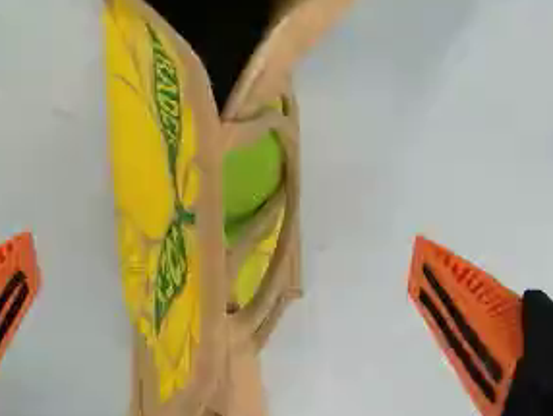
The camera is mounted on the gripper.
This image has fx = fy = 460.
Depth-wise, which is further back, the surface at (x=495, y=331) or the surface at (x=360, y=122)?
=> surface at (x=360, y=122)
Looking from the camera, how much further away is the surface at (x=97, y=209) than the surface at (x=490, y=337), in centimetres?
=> 43.5
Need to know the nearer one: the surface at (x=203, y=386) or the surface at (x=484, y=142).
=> surface at (x=203, y=386)
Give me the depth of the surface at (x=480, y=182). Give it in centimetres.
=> 66.4
